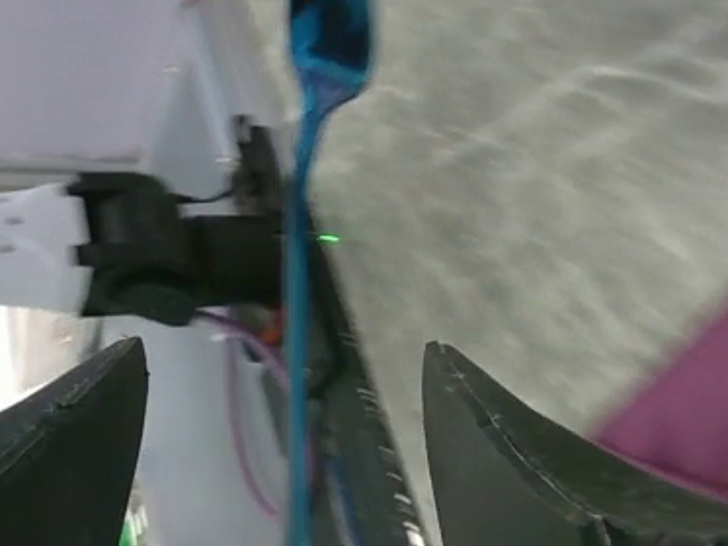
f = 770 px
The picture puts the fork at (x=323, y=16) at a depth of 12.8 cm.
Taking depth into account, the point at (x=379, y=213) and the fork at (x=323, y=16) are 31.6 cm apart.
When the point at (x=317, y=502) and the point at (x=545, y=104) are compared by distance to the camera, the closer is the point at (x=545, y=104).
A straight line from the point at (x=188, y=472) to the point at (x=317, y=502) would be 26.6 cm long.
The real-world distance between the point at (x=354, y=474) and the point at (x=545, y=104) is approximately 25.1 cm.
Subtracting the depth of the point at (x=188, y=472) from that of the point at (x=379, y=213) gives -28.2 cm.
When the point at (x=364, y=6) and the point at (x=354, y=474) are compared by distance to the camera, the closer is the point at (x=364, y=6).
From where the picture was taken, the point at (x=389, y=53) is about 43.2 cm away.
